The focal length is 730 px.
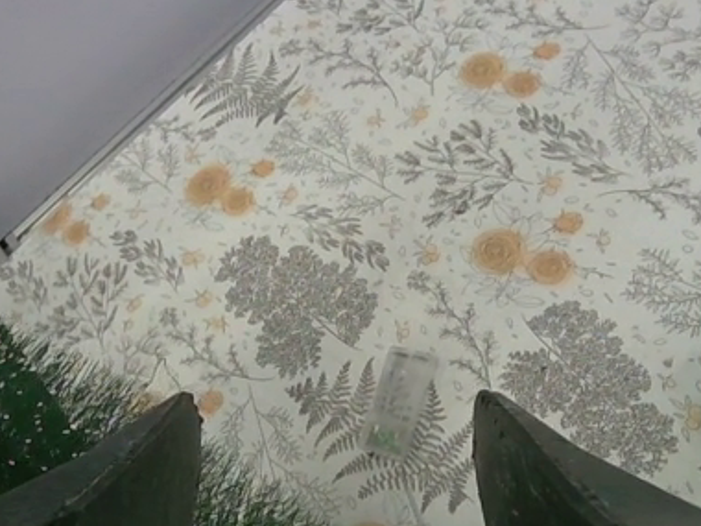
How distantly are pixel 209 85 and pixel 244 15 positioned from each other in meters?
0.111

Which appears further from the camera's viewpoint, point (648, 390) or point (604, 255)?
point (604, 255)

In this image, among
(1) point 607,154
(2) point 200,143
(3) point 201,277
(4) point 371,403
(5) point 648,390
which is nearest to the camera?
(5) point 648,390

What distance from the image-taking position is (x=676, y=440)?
17.51 inches

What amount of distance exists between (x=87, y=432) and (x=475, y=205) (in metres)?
0.390

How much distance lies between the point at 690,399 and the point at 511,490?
0.394 m

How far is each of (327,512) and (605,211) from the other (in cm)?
29.7

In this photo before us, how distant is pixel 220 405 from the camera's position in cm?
55.5

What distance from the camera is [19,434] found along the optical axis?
0.239 metres

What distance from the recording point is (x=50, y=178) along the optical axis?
2.607 ft

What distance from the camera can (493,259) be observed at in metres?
0.547

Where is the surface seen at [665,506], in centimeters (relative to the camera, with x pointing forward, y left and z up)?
(8.5, -3.8, -2.9)

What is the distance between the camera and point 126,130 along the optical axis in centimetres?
76.9

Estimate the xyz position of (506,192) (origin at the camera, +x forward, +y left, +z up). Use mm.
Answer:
(572, -121, 54)

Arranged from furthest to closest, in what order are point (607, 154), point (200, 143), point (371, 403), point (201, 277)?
point (200, 143) → point (201, 277) → point (607, 154) → point (371, 403)

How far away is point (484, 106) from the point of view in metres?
0.621

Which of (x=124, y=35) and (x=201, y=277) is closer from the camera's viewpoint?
(x=201, y=277)

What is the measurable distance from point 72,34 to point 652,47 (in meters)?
0.538

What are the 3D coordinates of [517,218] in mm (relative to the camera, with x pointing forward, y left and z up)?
(557, -127, 33)

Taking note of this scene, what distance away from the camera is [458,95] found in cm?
63.5

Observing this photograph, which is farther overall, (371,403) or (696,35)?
(696,35)

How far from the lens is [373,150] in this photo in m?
0.634

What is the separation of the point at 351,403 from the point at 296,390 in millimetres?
46
